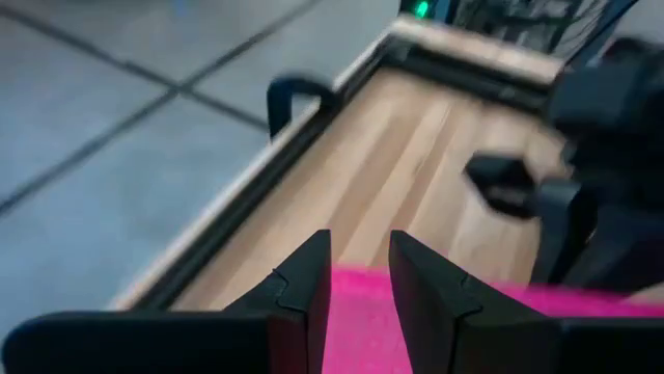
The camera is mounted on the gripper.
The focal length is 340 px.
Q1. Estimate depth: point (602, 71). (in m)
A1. ~0.167m

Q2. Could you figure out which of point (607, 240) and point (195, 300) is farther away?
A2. Point (195, 300)

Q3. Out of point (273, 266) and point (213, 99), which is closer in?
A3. Point (273, 266)

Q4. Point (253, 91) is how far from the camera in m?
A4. ~1.960m

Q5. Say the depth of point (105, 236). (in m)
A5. ~1.301m

